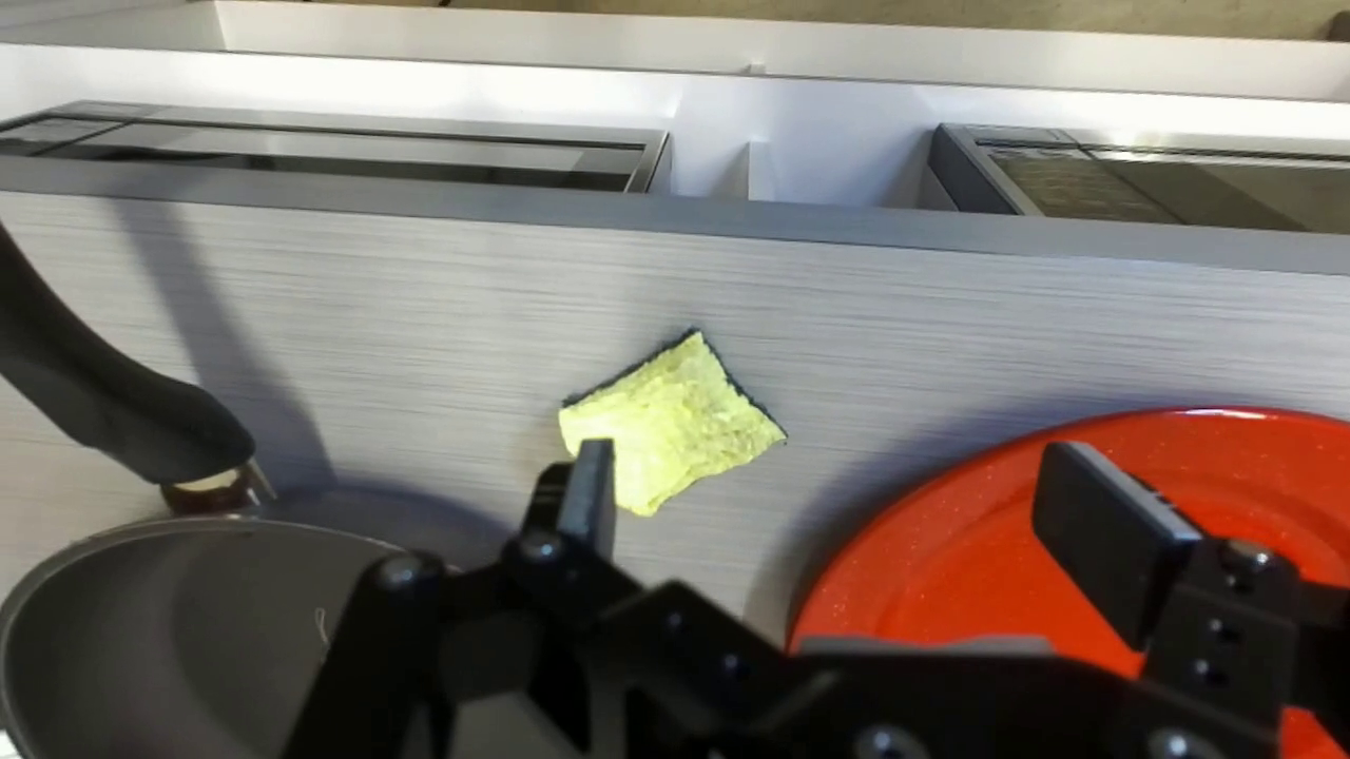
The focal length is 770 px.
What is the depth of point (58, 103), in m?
0.672
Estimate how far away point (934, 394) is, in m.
0.274
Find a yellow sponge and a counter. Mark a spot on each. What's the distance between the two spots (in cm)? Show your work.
Yellow sponge: at (680, 415), depth ≈ 27.2 cm
Counter: at (401, 317), depth ≈ 28.3 cm
Difference in the image plane ≈ 10.8 cm
Depth difference = 28.3 - 27.2 = 1.1 cm
Distance = √(difference in the image plane² + depth difference²) = √(10.8² + 1.1²) = 10.9 cm
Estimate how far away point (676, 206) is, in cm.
26.7
